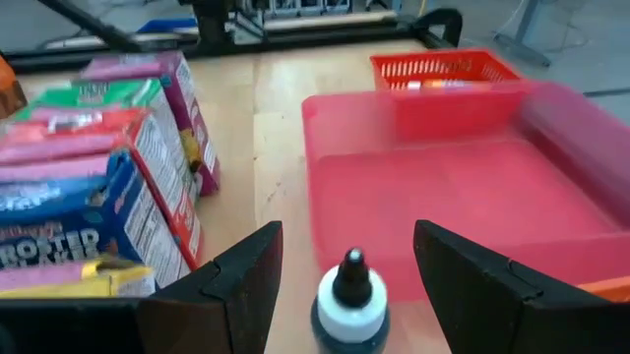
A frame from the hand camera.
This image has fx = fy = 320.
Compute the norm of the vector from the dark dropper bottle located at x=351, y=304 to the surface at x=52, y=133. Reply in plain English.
From the dark dropper bottle located at x=351, y=304 to the surface at x=52, y=133 it is 17.7 centimeters.
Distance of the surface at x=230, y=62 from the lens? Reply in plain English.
Along the camera's viewing axis, the surface at x=230, y=62 is 54.1 centimeters out.
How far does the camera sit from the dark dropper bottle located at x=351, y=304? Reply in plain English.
The dark dropper bottle located at x=351, y=304 appears at a camera distance of 11.7 centimeters.
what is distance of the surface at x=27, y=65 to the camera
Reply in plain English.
Seen from the camera, the surface at x=27, y=65 lies at a depth of 52.6 centimeters.
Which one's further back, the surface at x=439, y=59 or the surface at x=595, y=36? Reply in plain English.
Between the surface at x=439, y=59 and the surface at x=595, y=36, the more distant from the lens is the surface at x=595, y=36.
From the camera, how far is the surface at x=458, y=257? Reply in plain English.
The camera sees the surface at x=458, y=257 at a depth of 7.8 centimeters.
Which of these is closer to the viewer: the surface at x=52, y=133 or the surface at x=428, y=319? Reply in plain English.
From the camera's viewpoint, the closer of the surface at x=52, y=133 and the surface at x=428, y=319 is the surface at x=52, y=133.
